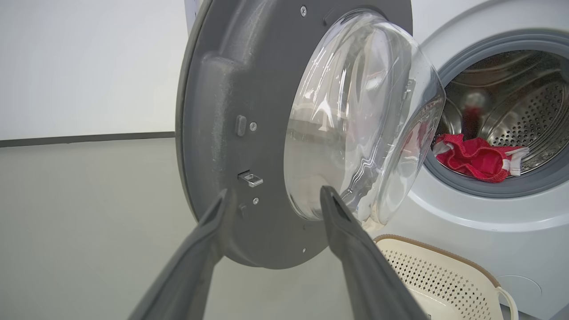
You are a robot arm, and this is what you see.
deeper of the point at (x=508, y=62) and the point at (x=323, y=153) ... the point at (x=508, y=62)
